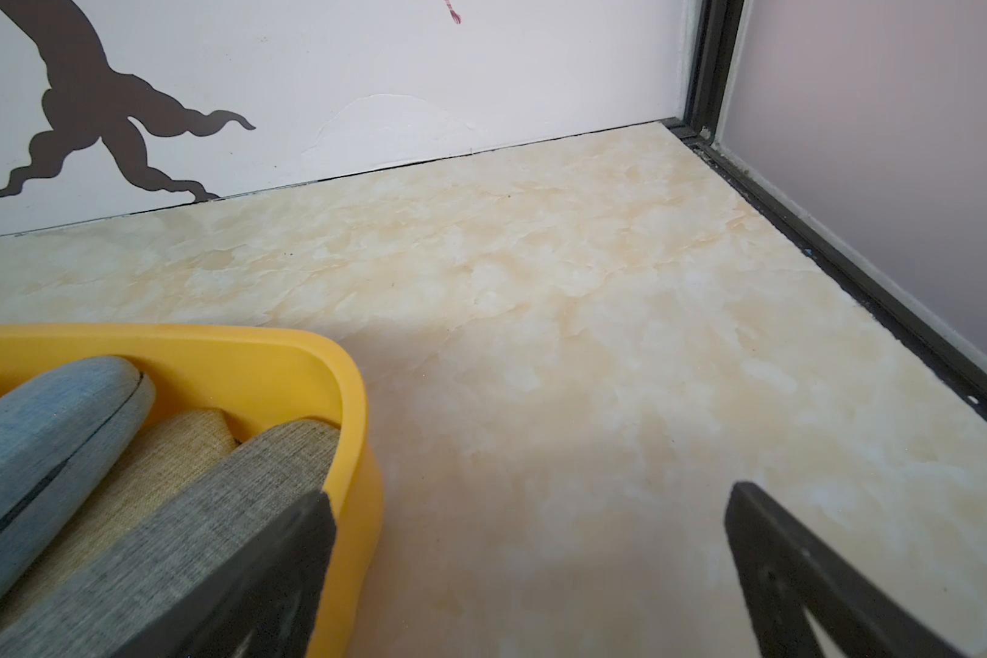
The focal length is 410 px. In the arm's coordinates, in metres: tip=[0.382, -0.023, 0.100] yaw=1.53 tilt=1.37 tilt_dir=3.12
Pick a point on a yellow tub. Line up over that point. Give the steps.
Yellow tub: pixel (266, 374)
Where the gripper would land: (557, 636)
Offset right in the image ≈ -0.130 m
Offset up in the image ≈ 0.081 m
Image right, in the arm's axes = (cos(yaw), sin(yaw)) = (cos(1.53), sin(1.53)) = (0.041, 0.999)
Image up, in the arm's axes = (-sin(yaw), cos(yaw)) = (-0.999, 0.041)
Move = offset right * image right + offset up * image up = -0.130 * (0.041, 0.999) + 0.081 * (-0.999, 0.041) = (-0.086, -0.127) m
Goal = tip + move = (0.382, -0.023) + (-0.086, -0.127) = (0.296, -0.150) m
Distance to move = sqrt((-0.086)^2 + (-0.127)^2) = 0.153 m
Lined up to begin with (within 0.02 m)? 0.153 >= 0.02, so no
